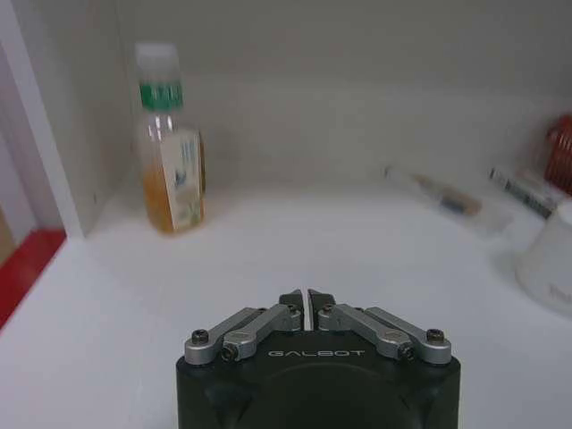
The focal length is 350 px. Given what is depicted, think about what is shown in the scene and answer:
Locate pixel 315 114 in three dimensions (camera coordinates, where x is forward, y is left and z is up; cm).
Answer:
(52.1, -4.2, 15.5)

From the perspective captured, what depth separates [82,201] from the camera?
0.349 m

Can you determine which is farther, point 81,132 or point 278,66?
point 278,66

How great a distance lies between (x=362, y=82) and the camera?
505 millimetres

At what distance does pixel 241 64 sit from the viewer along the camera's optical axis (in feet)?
1.572

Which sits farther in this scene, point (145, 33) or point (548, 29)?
point (548, 29)

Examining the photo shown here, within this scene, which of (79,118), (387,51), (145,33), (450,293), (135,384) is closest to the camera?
(135,384)

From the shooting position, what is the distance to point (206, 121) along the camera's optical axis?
51.4 centimetres

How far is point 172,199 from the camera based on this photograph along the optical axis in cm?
33.0

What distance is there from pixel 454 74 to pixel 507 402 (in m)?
0.442

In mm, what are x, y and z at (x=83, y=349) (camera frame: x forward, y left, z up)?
(248, 144, -92)

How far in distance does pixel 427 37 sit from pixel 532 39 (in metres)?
0.156

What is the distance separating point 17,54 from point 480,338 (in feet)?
1.388

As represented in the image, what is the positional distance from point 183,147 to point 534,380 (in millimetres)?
336

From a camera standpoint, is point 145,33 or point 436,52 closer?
point 145,33

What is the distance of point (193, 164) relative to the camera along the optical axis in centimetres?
34.1

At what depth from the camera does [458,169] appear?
0.575 meters

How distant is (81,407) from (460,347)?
0.913 feet

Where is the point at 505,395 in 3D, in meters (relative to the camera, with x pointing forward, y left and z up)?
(0.248, -0.155, -0.125)

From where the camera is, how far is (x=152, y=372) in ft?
0.801

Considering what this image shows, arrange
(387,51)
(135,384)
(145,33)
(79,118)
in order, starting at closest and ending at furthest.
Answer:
(135,384), (79,118), (145,33), (387,51)

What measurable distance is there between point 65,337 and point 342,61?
0.453 m

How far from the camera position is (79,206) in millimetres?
342
